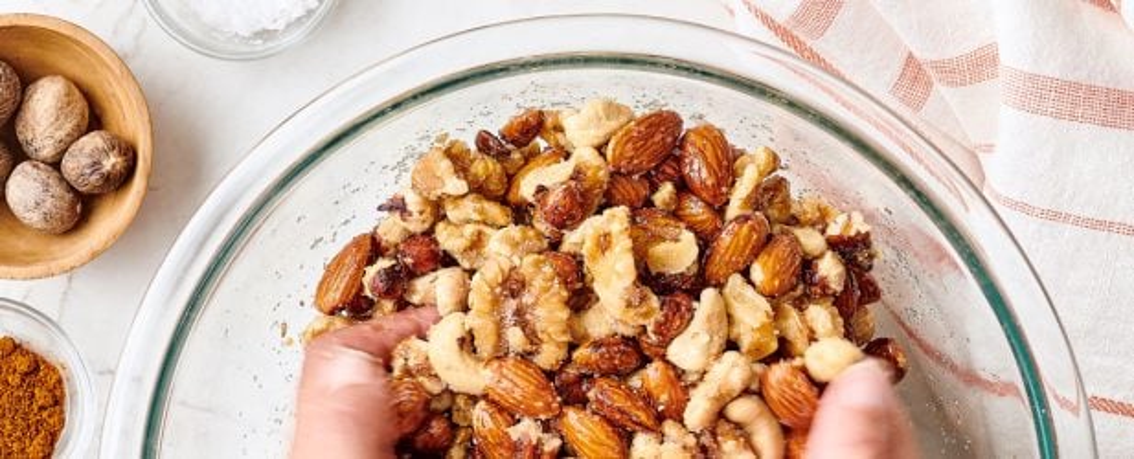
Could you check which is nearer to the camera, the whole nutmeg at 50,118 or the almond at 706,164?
the almond

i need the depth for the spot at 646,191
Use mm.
I'd say 582 mm.

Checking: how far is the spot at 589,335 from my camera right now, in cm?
Maybe 56.4 cm.

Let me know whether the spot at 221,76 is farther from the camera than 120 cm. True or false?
false

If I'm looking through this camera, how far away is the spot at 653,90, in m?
It's about 0.609 m away.

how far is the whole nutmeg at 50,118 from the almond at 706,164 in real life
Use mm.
About 224 mm, straight-line.

